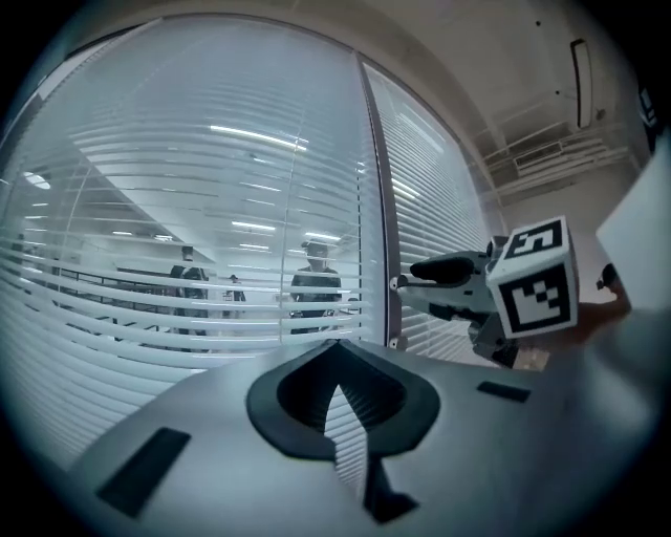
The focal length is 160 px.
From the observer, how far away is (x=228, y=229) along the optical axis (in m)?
0.170

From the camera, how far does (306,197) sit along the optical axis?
0.730 ft

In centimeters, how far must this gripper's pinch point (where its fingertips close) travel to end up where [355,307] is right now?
12.8

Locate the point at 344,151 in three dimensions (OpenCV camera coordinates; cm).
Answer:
(1.6, -21.4, 25.6)

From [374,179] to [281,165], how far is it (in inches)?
6.72

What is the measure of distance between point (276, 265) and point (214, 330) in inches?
4.28

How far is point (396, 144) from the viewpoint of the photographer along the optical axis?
14.01 inches

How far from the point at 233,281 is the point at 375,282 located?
0.205 m

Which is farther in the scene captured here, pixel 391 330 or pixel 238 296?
pixel 391 330

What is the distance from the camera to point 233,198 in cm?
17.4

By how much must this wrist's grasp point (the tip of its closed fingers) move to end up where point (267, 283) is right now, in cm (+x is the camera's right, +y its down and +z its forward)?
(-9.3, -3.2, 7.7)

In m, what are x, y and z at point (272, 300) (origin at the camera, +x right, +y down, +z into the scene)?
(-0.079, 0.042, 0.185)

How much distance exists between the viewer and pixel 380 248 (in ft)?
0.851

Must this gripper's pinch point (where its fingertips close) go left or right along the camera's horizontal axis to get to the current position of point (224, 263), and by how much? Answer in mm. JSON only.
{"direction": "left", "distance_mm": 140}

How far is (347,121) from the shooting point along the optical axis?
0.893ft

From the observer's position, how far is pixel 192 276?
0.144m

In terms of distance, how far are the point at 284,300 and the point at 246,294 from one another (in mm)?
47

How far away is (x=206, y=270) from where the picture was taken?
0.153m

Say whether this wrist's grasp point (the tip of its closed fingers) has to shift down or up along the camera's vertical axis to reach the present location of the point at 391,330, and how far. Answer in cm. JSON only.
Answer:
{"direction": "down", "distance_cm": 5.0}

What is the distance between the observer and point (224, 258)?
166mm

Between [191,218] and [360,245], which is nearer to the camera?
[191,218]

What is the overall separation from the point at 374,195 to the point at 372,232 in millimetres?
73

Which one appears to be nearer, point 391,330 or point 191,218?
point 191,218

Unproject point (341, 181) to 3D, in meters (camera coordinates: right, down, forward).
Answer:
(0.009, -0.144, 0.250)

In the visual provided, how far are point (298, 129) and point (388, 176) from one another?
0.629 feet
